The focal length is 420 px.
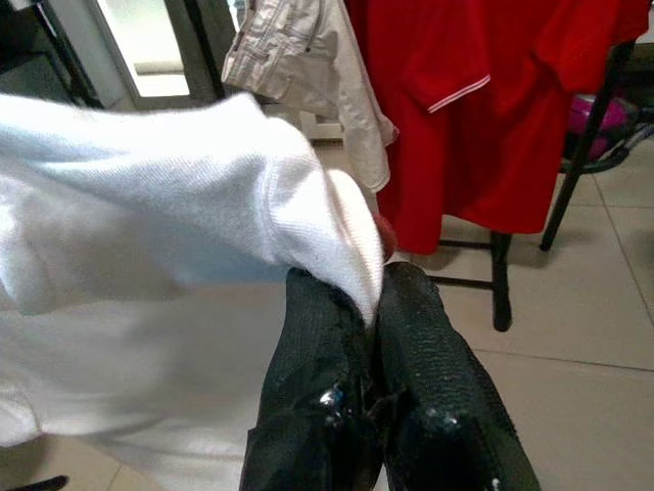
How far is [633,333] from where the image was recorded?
872 millimetres

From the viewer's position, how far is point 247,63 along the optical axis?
0.725 metres

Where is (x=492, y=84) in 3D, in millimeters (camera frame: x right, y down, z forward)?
(277, -267, 691)

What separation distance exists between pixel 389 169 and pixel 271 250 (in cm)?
80.0

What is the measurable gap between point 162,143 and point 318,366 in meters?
0.048

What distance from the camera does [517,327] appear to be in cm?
92.0

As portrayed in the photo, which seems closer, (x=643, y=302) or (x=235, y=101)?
(x=235, y=101)

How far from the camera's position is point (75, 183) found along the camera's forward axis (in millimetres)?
78

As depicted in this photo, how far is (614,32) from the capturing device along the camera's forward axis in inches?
21.75

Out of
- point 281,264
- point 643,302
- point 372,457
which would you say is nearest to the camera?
point 372,457

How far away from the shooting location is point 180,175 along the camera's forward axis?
75 mm

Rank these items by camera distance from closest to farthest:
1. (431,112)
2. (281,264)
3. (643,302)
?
(281,264)
(431,112)
(643,302)

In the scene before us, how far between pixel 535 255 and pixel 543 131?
44.3cm

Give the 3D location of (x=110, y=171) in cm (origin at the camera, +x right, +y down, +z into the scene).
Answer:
(-4.0, -1.3, 7.5)

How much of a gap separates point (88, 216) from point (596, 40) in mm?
680

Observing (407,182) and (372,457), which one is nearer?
(372,457)

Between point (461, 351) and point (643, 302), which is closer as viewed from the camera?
point (461, 351)

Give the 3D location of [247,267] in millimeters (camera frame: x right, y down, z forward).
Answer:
(-18, 6, 91)

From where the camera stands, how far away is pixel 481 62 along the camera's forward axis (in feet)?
1.957

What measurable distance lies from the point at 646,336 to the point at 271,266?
3.463 feet

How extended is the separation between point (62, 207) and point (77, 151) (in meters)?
0.024

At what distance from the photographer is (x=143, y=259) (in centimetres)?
10.2

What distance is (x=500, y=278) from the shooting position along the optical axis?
0.976 metres
